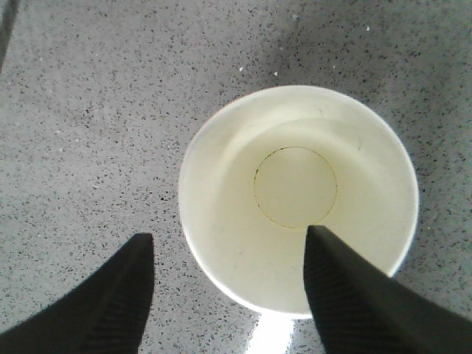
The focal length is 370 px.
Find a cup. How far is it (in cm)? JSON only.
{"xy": [292, 158], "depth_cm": 26.3}
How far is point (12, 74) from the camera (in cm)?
31.3
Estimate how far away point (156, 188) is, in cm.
28.3
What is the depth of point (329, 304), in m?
0.099
